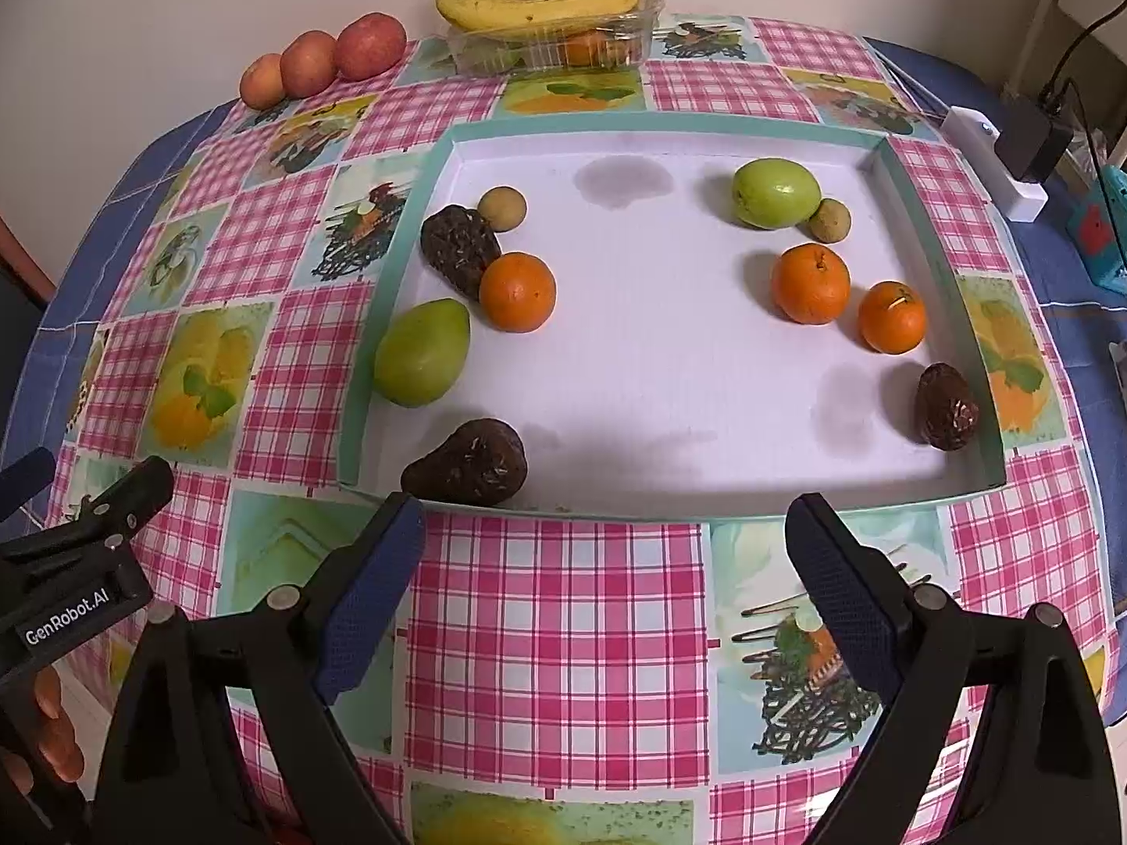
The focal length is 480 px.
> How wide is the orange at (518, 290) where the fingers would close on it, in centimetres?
3.4
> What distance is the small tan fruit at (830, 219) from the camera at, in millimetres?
227
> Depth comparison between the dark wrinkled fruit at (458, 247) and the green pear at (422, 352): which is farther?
dark wrinkled fruit
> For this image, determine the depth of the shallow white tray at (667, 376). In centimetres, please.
21.2
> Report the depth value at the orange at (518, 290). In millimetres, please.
204
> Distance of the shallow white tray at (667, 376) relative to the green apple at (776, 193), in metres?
0.111
